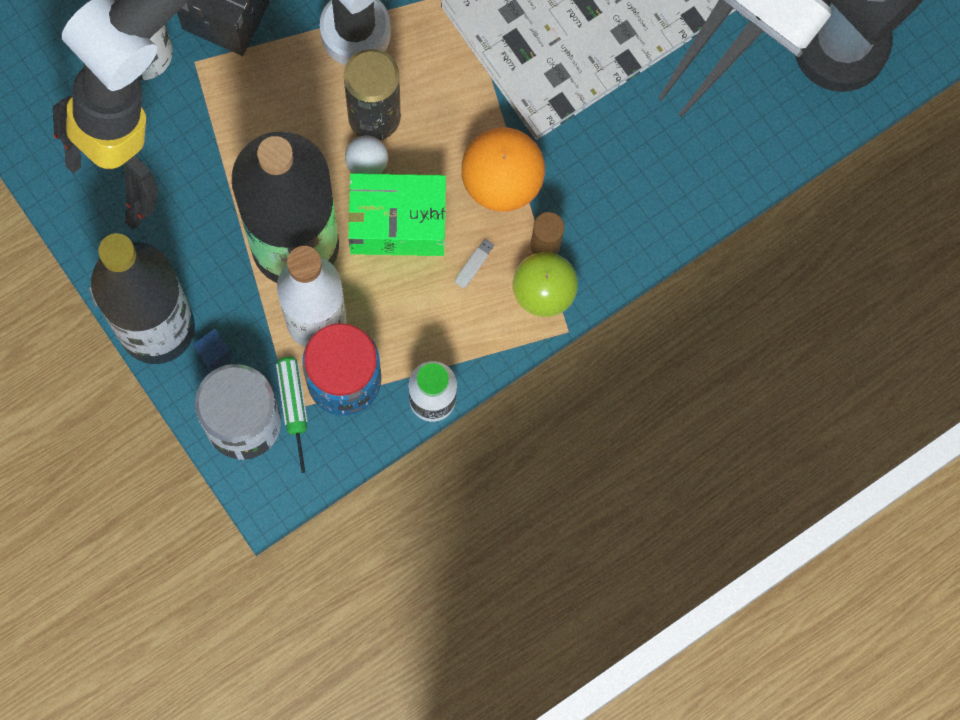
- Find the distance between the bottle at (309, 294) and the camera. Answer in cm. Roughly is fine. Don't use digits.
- two hundred ten centimetres
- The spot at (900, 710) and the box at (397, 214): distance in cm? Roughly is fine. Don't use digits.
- one hundred two centimetres
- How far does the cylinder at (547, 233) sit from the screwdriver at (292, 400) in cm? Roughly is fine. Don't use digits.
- thirty centimetres
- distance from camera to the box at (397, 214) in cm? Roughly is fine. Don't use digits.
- two hundred twenty-three centimetres
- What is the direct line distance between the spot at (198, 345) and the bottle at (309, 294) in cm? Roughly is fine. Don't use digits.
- nineteen centimetres
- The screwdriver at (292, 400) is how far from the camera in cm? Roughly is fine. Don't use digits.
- two hundred twenty-four centimetres
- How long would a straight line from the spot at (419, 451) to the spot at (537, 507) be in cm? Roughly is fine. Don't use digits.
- sixteen centimetres
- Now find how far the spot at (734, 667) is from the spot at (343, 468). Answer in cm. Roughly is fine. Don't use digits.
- seventy-nine centimetres
